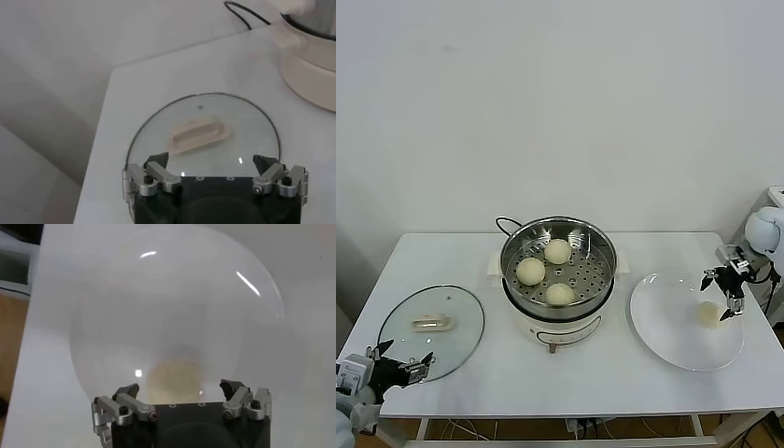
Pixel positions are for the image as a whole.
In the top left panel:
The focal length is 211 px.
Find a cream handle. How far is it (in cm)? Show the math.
Pixel: (199, 132)
Endpoints: (169, 142), (225, 124)
Span in the image = sqrt((225 - 169)^2 + (142 - 124)^2) = 59 px
Actual span ≈ 10.1 cm
Distance = focal length * actual span / span in the image = 211 * 10.1 / 59 = 36.1 cm
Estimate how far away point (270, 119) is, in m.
0.404
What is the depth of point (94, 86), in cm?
67.2
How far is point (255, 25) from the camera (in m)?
0.668
